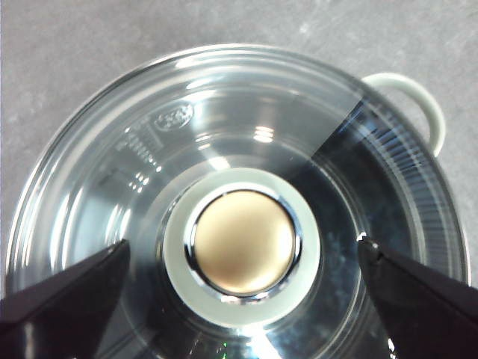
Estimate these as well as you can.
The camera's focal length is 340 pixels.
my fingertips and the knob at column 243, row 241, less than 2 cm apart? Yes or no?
Yes.
